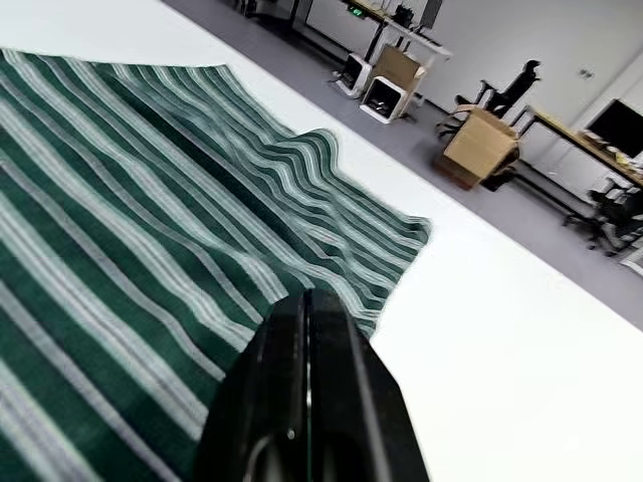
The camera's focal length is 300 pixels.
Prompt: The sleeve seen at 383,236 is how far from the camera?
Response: 26.5 centimeters

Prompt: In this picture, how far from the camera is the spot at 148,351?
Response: 12.3 centimeters

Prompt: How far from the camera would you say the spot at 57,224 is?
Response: 14.3 centimeters

